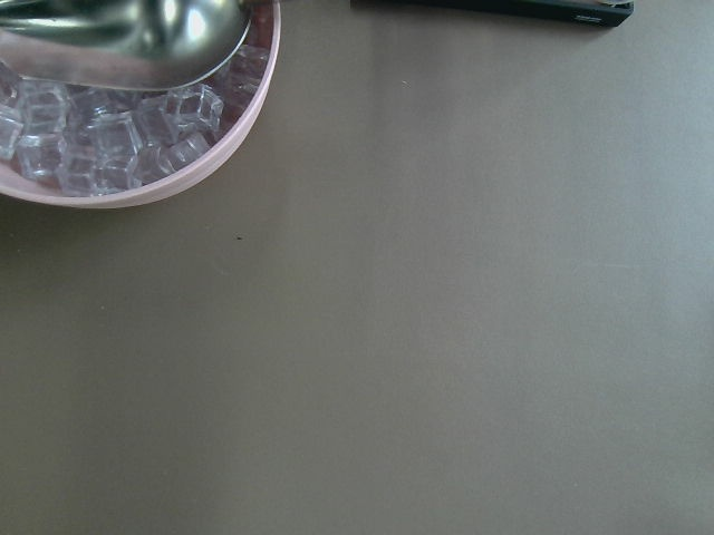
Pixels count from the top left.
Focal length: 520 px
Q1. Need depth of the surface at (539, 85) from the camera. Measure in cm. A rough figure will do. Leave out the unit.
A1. 39

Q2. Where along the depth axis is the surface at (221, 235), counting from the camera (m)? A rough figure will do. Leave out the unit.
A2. 0.35

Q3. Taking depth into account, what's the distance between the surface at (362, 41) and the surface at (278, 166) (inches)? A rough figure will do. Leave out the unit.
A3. 4

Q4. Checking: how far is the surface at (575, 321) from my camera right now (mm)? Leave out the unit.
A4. 363

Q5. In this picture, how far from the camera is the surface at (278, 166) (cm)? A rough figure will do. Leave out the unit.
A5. 36

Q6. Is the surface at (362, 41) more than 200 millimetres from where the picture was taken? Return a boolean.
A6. true

